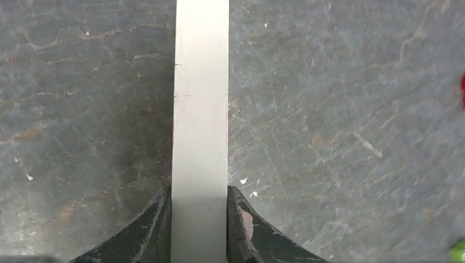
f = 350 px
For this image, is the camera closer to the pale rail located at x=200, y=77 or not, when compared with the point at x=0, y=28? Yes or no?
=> yes
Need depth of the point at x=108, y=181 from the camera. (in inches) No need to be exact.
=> 16
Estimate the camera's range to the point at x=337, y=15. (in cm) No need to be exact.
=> 59
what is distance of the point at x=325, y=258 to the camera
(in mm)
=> 519
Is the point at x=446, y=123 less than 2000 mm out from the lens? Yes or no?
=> yes
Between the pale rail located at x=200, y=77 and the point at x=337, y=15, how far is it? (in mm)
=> 513
